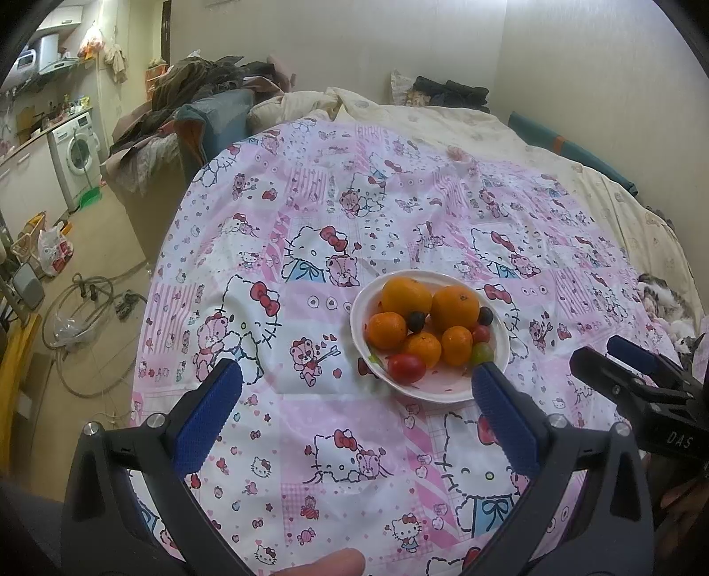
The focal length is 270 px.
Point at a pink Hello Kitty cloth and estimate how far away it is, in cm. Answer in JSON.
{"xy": [321, 462], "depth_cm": 19.6}
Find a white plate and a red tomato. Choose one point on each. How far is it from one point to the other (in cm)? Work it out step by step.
White plate: at (444, 384), depth ≈ 27.2 cm
Red tomato: at (407, 368), depth ≈ 24.8 cm
Offset across the image ≈ 5.5 cm
Depth offset = 27.2 − 24.8 = 2.4 cm
Total distance = √(offset across the image² + depth offset²) = √(5.5² + 2.4²) = 6.0 cm
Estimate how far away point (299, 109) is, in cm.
77.3
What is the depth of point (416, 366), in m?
0.251
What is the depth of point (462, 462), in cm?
20.9
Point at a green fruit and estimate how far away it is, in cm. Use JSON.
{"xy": [481, 352], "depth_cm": 27.5}
